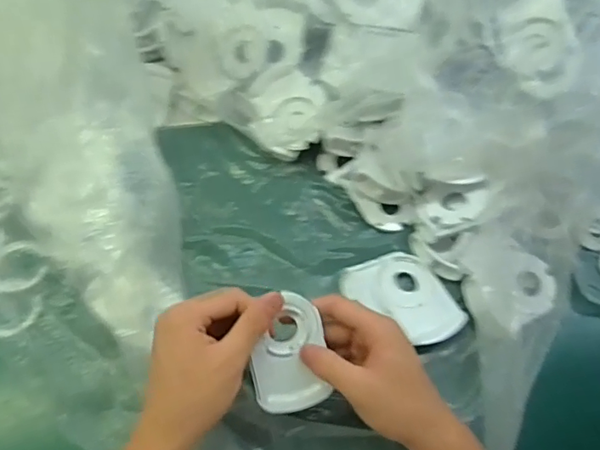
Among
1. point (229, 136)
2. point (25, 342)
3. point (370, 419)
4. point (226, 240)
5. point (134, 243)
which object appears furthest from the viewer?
point (229, 136)

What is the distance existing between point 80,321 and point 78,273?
40mm

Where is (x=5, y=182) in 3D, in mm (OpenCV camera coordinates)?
(-276, -39, 490)

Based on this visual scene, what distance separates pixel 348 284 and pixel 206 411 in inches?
7.32

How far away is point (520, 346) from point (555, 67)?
254mm

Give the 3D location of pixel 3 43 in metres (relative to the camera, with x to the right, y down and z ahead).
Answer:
(-0.246, -0.151, 0.434)

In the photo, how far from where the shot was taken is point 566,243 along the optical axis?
484 mm

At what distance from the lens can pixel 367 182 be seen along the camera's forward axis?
0.505 m

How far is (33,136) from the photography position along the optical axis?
452 millimetres

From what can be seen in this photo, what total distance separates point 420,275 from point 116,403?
283mm

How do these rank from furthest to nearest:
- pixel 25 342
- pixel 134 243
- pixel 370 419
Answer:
pixel 134 243 → pixel 25 342 → pixel 370 419

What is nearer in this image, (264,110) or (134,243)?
(134,243)

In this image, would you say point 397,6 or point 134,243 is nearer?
point 134,243

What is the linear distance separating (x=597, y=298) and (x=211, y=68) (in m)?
0.435

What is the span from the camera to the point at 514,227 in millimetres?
472

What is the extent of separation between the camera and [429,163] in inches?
18.74

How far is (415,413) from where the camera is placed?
35.0 centimetres

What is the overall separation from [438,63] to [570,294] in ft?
0.811

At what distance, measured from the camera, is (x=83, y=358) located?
1.397 ft

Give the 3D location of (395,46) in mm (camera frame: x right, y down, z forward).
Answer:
(89, -166, 485)

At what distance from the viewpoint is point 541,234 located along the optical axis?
490 mm

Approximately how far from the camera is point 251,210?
0.508 m

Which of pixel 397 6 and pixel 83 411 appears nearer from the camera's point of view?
pixel 83 411
